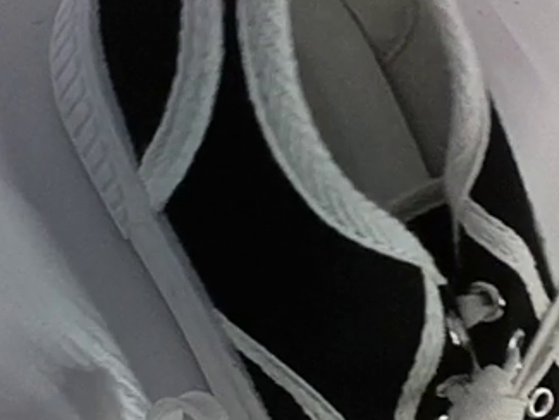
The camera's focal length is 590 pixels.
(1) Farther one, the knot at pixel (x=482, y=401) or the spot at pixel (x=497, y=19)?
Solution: It's the spot at pixel (x=497, y=19).
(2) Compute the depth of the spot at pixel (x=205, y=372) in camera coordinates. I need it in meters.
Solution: Somewhere near 0.143 m.
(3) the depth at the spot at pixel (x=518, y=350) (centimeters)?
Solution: Roughly 13.2 cm.
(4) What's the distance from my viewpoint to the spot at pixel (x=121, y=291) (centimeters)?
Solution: Looks like 14.0 cm.
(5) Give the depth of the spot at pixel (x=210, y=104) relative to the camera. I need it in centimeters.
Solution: Around 11.0 cm.
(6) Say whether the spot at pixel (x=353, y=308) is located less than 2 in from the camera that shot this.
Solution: no
